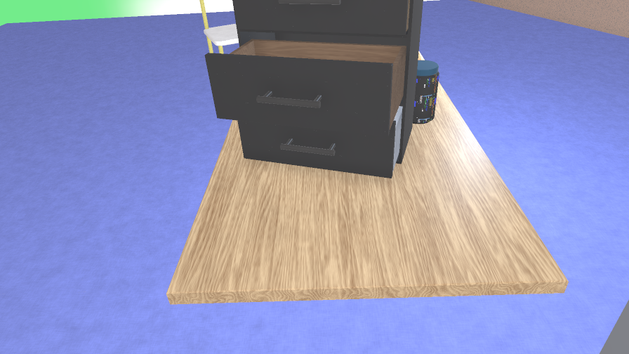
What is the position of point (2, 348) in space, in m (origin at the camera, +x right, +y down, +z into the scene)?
(-1.066, 0.584, 1.433)

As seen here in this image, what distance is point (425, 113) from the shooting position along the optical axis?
1.017 meters

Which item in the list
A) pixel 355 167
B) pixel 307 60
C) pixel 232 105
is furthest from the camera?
pixel 355 167

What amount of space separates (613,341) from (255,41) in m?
0.777

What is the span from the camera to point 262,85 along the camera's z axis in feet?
2.392

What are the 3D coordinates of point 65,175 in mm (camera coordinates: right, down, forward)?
(-1396, -10, 2352)

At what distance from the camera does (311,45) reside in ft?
2.762

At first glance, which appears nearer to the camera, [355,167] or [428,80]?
[355,167]

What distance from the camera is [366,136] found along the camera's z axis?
801 millimetres

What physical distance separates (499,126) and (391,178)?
6.610 feet

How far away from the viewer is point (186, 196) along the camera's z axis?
2.122 meters

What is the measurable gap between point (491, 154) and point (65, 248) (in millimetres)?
2158

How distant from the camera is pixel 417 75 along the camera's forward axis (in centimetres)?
97.1

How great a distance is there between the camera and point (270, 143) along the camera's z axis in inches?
34.80

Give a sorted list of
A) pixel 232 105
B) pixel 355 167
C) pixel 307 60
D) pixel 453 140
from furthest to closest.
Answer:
pixel 453 140, pixel 355 167, pixel 232 105, pixel 307 60

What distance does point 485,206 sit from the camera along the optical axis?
75.8 centimetres

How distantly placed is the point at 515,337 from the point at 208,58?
1.278 metres

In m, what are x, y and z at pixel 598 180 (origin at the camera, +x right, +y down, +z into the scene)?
(1.387, 0.019, 2.049)

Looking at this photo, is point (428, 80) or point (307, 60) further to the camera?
point (428, 80)

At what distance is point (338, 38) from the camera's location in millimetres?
958

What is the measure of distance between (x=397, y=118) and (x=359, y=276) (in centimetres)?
34.7

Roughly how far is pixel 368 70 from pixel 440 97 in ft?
1.887
